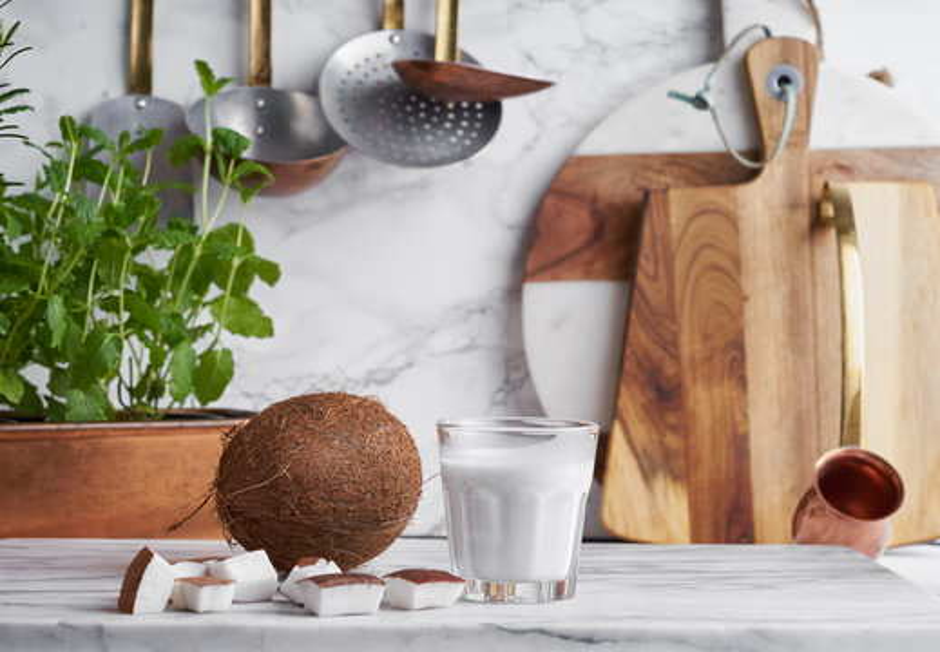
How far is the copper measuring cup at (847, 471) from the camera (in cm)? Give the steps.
Endpoints: (845, 187), (815, 545)
Physical span ≈ 34.5 cm
Span in the image = √((845 − 815)² + (545 − 187)²) = 359 px
Focal length ≈ 1010 px
Depth = focal length × physical span / span in the image = 1010 × 34.5 / 359 = 97.1 cm
